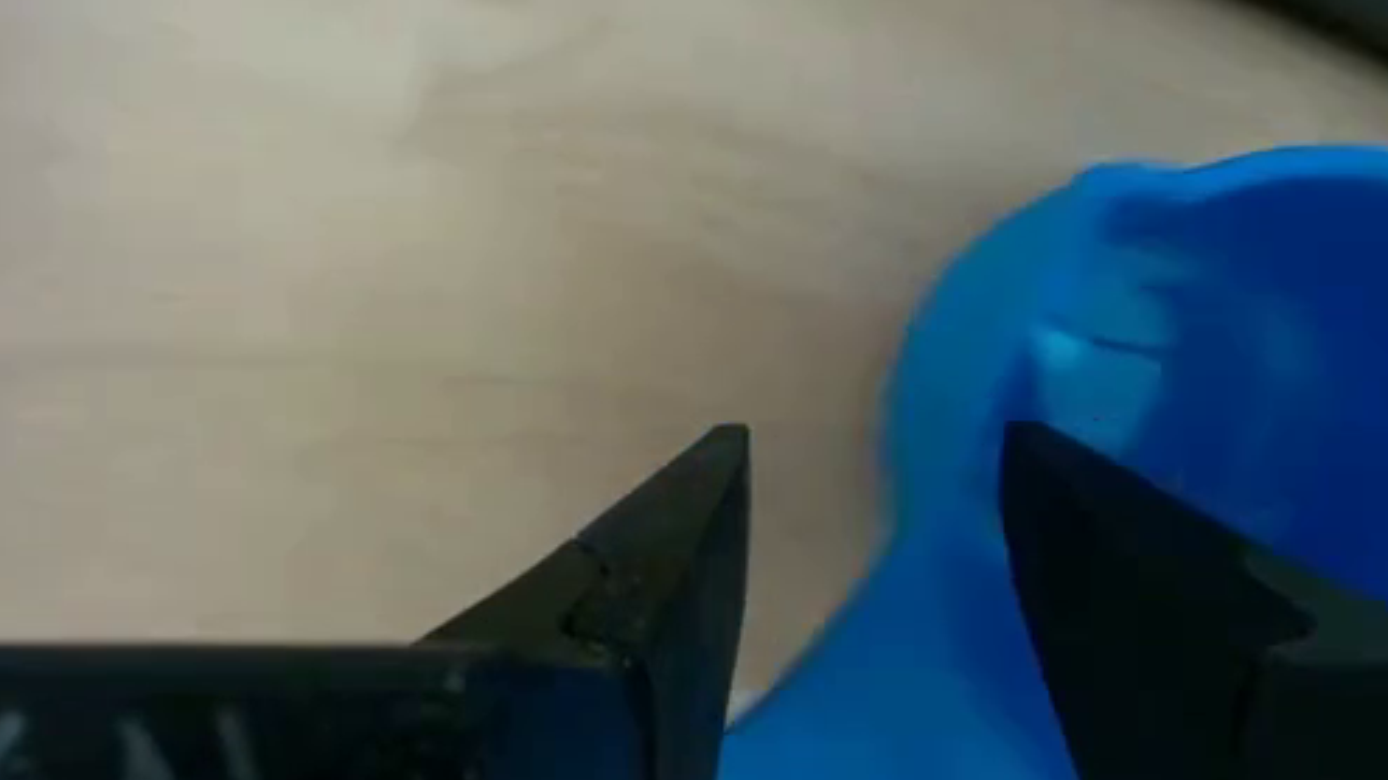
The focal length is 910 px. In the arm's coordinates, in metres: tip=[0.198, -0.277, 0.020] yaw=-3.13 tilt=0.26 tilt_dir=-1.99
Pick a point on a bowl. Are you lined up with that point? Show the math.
Bowl: pixel (1285, 380)
Where the gripper would land: (847, 422)
Offset right in the picture ≈ 0.055 m
Offset up in the picture ≈ 0.008 m
Picture right, in the arm's axes = (cos(yaw), sin(yaw)) = (cos(-3.13), sin(-3.13)) = (-1.000, -0.012)
Picture up, in the arm's axes = (-sin(yaw), cos(yaw)) = (0.012, -1.000)
Move = offset right · picture right + offset up · picture up = 0.055 · (-1.000, -0.012) + 0.008 · (0.012, -1.000) = (-0.055, -0.009) m
Goal = tip + move = (0.198, -0.277) + (-0.055, -0.009) = (0.143, -0.286) m
Distance to move = √((-0.055)² + (-0.009)²) = 0.056 m
Lined up (within 0.02 m)? 0.056 ≥ 0.02, so no
